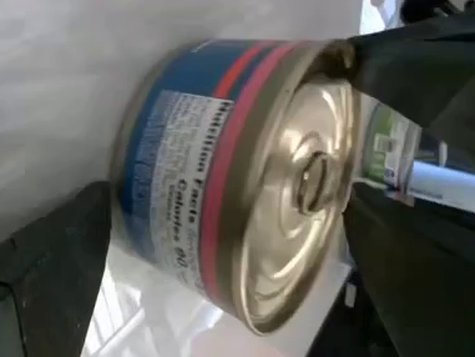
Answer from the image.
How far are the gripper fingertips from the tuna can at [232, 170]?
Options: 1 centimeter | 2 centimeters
2 centimeters
